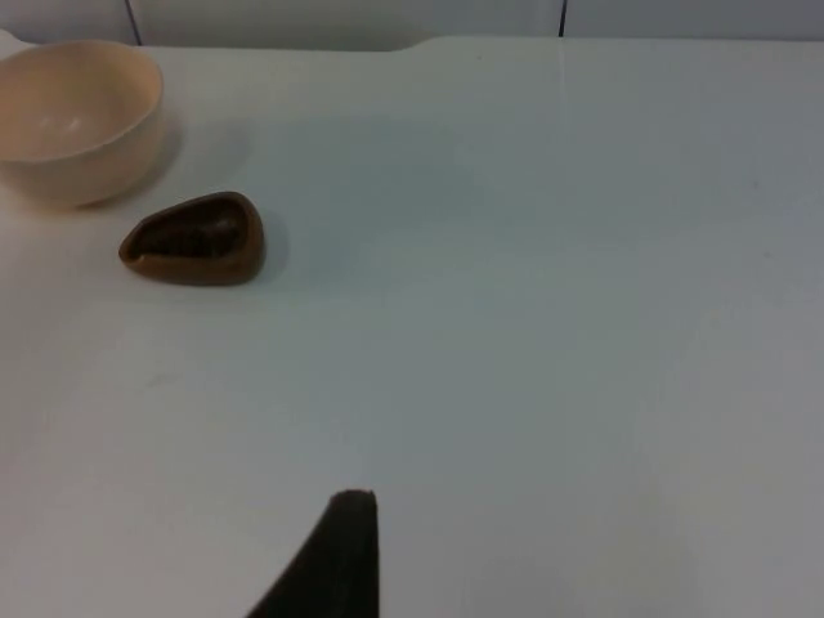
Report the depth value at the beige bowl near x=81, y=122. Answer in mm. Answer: 628
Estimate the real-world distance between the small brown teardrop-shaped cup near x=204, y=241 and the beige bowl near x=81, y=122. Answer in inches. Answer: 7.3
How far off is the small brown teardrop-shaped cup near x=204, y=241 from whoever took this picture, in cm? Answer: 53.4
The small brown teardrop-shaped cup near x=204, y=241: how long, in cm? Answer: 9.0
